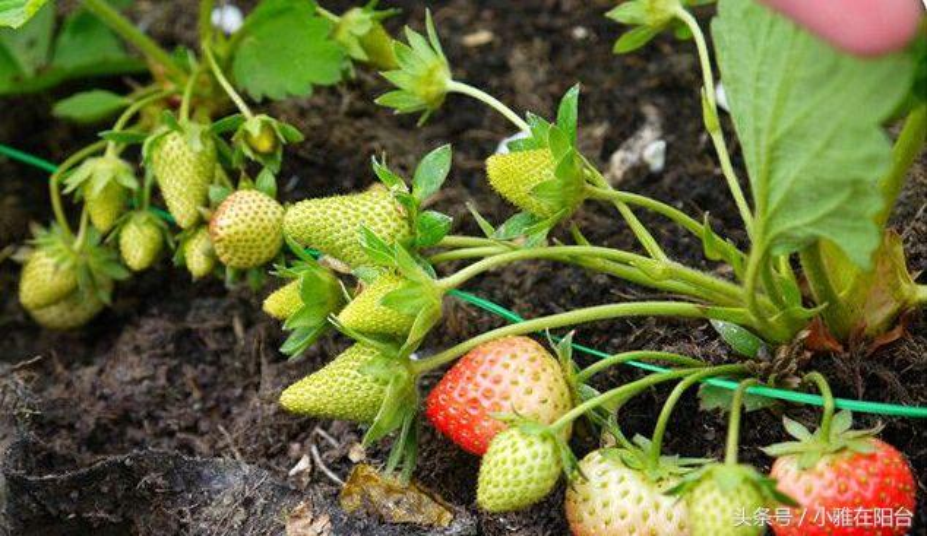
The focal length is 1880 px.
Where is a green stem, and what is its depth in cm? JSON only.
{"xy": [573, 322], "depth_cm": 43.8}
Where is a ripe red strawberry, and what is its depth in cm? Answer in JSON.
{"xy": [497, 392], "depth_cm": 43.0}
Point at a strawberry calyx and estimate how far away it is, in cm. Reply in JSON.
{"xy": [541, 173], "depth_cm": 43.8}
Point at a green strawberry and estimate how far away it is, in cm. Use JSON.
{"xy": [347, 222], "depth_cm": 44.7}
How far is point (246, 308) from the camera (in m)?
0.54
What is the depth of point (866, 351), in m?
0.46
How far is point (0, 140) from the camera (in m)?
0.58
